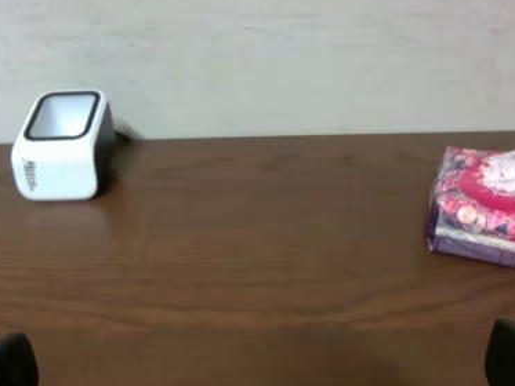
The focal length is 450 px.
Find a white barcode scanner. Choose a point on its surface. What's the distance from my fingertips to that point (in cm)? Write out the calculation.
Where the fingertips would meet: at (250, 369), depth ≈ 9.5 cm
White barcode scanner: at (60, 156), depth ≈ 44.6 cm
Ahead = object depth - fingertip depth = 44.6 - 9.5 = 35.1 cm
Right of the fingertips ≈ -19.1 cm
Down from the fingertips ≈ -8.3 cm
Total distance = √(ahead² + right² + down²) = √(35.1² + (-19.1)² + (-8.3)²) = 40.8 cm
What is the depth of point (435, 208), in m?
0.368
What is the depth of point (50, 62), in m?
0.559
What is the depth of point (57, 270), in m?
0.383
